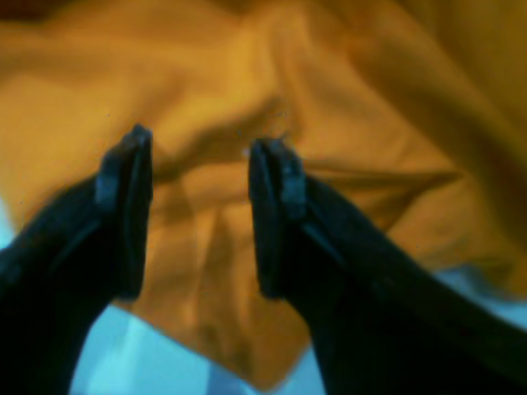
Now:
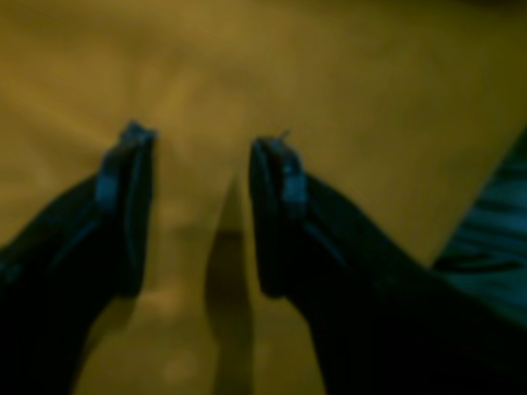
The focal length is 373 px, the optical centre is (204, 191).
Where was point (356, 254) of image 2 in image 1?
on the gripper
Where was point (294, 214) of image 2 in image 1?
on the gripper
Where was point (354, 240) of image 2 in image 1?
on the gripper
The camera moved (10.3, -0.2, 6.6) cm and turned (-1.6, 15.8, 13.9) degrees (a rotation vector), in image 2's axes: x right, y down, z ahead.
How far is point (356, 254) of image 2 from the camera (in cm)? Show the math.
Match in image 1: it moves with the camera, so can't triangulate
Depth ~ 6.7 cm
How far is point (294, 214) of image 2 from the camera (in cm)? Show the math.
Match in image 1: it moves with the camera, so can't triangulate
Depth ~ 7.8 cm
